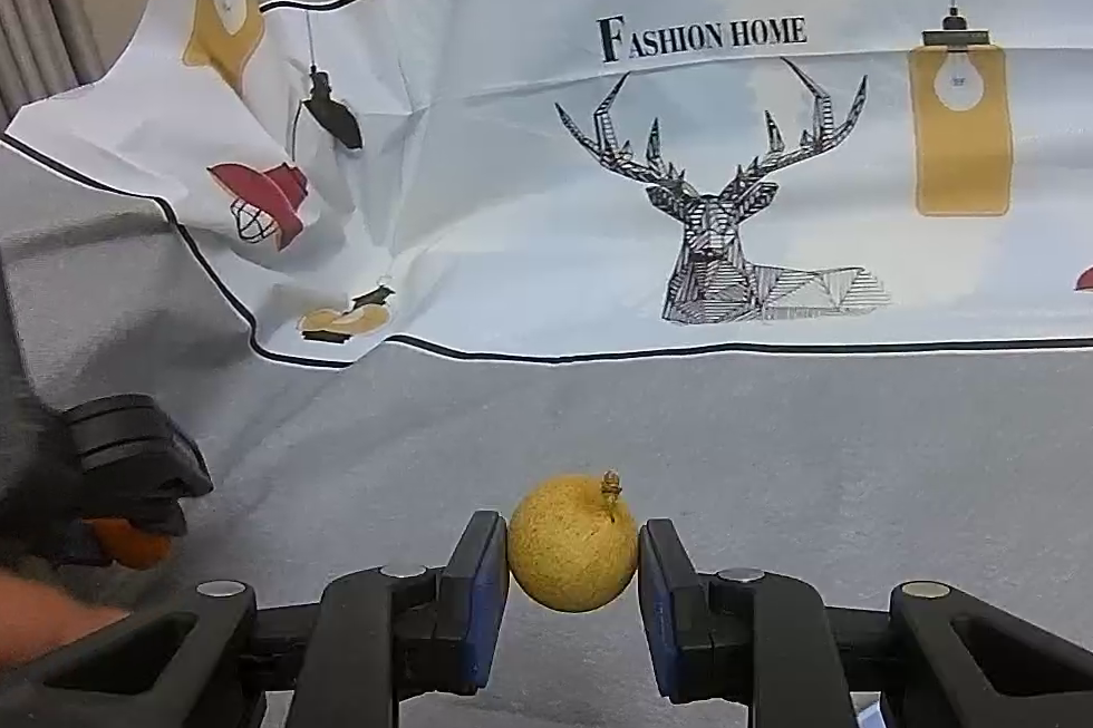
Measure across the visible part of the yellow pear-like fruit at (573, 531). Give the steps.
Physical span ≈ 2.3 cm
Opposite edges: (567, 475), (582, 614)
Span in the image = √((582 − 567)² + (614 − 475)²) = 140 px
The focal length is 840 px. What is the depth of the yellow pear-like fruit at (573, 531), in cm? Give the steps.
Depth = focal length × physical span / span in the image = 840 × 2.3 / 140 = 13.8 cm
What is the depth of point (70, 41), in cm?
82.9
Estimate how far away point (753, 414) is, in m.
0.389
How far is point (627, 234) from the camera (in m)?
0.530
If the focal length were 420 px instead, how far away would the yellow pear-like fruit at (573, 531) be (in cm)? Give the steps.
Depth = focal length × physical span / span in the image = 420 × 2.3 / 140 = 6.9 cm
